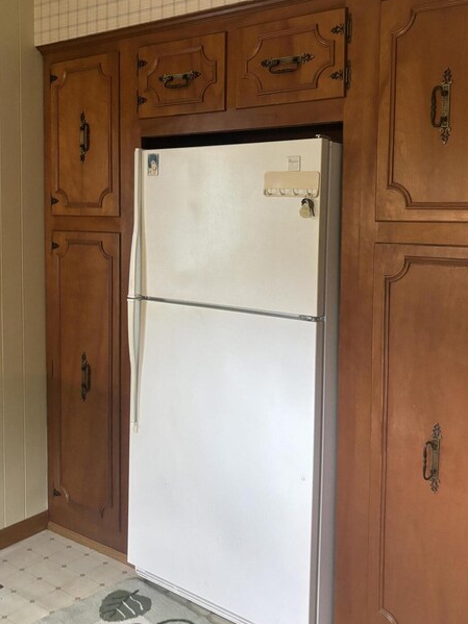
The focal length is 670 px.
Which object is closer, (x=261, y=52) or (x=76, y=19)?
(x=261, y=52)

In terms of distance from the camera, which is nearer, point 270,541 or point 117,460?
point 270,541

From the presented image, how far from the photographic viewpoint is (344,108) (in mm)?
2014

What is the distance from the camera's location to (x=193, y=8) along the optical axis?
2319 millimetres

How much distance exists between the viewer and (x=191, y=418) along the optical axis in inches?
93.7

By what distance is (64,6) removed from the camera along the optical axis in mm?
2752

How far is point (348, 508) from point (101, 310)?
4.22 ft

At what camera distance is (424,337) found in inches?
75.9

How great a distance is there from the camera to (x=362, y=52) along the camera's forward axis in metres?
1.96

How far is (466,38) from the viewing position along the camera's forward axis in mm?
1753

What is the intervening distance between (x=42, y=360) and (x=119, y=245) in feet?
2.45

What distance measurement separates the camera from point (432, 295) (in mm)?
1898

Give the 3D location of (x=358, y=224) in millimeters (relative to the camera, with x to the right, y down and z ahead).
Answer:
(380, -268, 2020)

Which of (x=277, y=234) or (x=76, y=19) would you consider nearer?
(x=277, y=234)

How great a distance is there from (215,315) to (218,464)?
0.51 m

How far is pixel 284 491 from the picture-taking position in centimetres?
214

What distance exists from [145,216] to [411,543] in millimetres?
1407

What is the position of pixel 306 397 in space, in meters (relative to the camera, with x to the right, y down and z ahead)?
(0.22, 0.26, 2.06)

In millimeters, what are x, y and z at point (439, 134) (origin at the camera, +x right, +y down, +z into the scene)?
(577, -497, 1825)

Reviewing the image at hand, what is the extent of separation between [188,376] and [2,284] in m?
1.03

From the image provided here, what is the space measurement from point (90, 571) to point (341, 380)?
1400 mm
